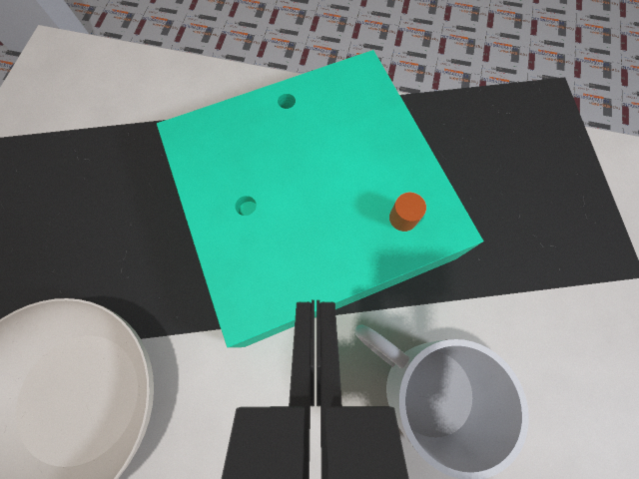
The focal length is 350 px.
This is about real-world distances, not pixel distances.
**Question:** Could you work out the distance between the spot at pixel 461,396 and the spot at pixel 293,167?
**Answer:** 9.5 in

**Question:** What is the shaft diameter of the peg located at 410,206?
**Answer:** 0.9 in

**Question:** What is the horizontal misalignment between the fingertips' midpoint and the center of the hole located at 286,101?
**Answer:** 8.1 in

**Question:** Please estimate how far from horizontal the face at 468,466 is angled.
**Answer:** 89 degrees

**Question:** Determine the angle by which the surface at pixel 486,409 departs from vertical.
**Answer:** 4 degrees

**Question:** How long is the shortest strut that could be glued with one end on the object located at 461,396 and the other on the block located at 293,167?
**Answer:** 0.8 in

